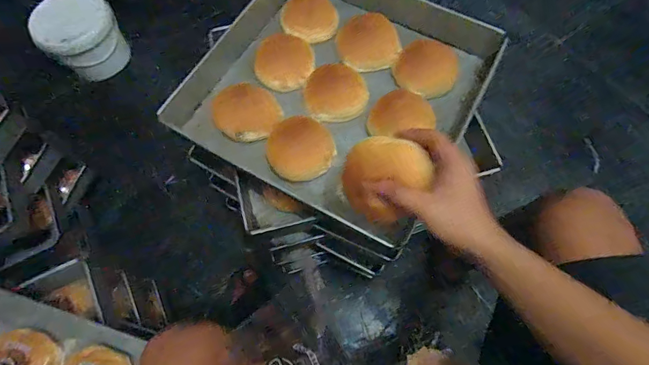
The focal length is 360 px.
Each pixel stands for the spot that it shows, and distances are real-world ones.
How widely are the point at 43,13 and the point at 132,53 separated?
24.5 centimetres

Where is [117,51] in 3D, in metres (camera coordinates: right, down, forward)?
(-0.677, -0.429, 1.174)

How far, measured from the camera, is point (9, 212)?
28.42 inches

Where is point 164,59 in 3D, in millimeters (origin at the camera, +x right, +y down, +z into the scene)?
(-570, -441, 1285)

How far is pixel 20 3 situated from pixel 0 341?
47.25 inches

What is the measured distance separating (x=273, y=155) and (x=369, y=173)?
0.19 m

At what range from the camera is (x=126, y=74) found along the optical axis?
1210 mm

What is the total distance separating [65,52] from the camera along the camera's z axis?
1.09 metres

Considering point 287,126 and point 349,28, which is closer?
point 287,126

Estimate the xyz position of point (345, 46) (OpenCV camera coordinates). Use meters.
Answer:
(0.037, -0.234, 0.618)

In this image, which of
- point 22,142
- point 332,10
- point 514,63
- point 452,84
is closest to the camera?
point 514,63

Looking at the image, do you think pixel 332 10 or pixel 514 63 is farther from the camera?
pixel 332 10

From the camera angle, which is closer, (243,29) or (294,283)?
(243,29)

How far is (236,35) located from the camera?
24.46 inches

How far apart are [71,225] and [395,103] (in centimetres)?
83.6

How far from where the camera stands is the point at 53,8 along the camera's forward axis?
1081 mm

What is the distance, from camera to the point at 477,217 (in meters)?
0.35

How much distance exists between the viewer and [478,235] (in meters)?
0.35

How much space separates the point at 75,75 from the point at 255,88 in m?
0.90

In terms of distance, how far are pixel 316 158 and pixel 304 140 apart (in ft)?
0.10

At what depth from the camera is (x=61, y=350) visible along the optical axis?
1.656 feet

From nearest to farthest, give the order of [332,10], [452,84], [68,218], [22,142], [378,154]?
[378,154], [452,84], [332,10], [22,142], [68,218]

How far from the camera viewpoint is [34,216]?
2.569 ft
